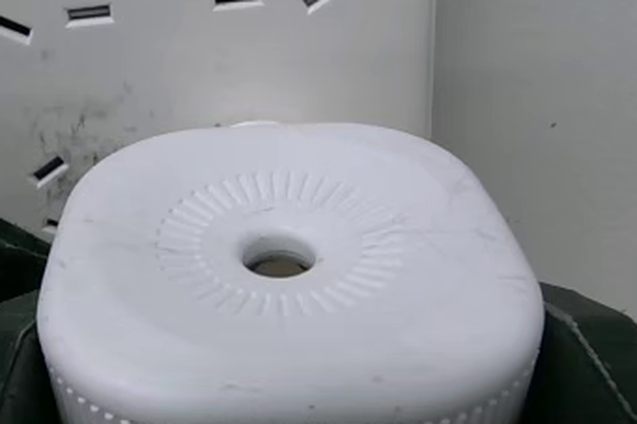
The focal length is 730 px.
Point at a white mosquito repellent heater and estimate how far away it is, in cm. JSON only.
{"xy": [290, 314], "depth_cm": 7.5}
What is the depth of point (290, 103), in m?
0.118
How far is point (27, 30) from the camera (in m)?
0.119
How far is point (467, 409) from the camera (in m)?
0.070
